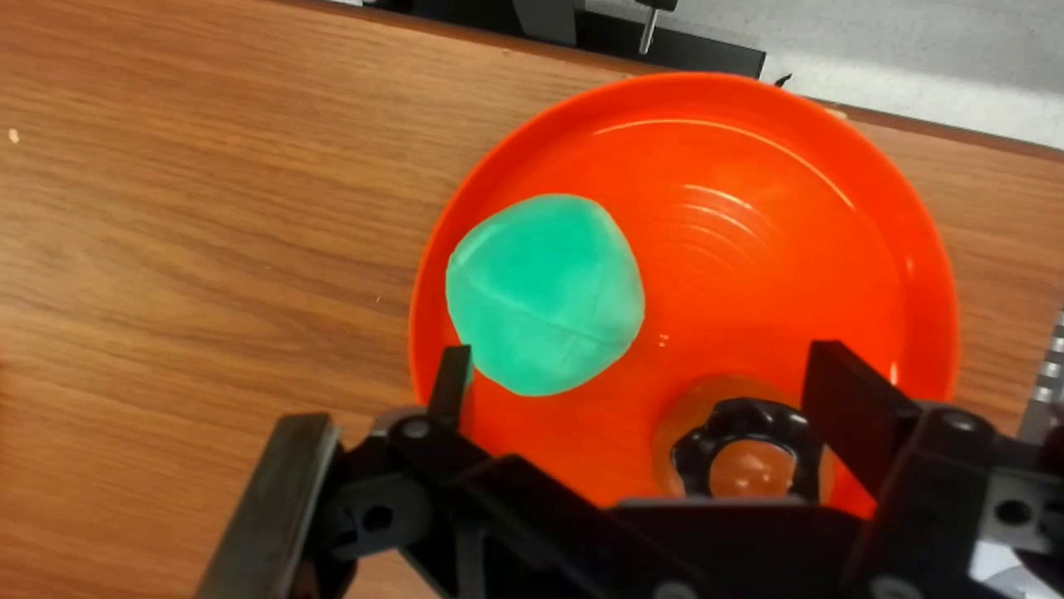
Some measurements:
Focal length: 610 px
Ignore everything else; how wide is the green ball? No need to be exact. 2 inches
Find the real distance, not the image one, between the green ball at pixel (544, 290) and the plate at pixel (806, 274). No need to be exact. 4 inches
